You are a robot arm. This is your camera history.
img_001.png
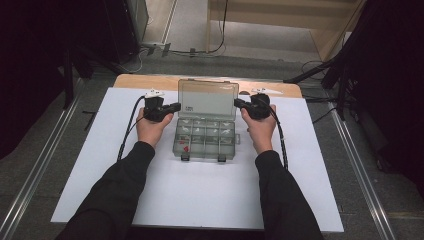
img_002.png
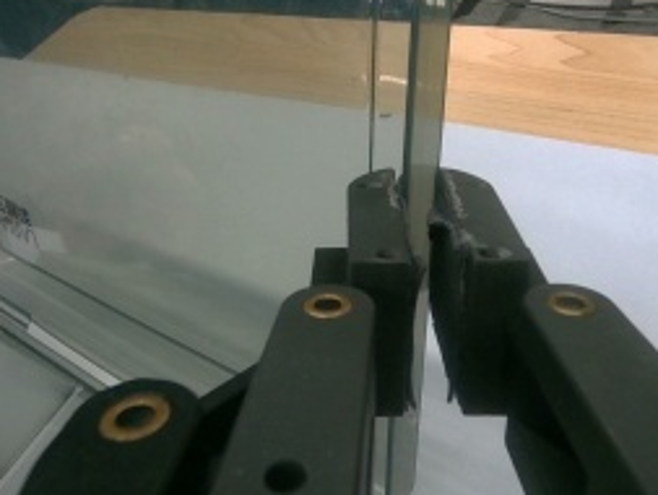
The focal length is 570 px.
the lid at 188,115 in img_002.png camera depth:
0.170 meters
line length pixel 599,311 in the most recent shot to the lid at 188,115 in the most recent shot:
0.133 meters
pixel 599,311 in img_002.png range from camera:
0.073 meters
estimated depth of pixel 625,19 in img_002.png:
1.334 meters
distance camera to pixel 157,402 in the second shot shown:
0.065 meters
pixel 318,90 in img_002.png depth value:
0.137 meters
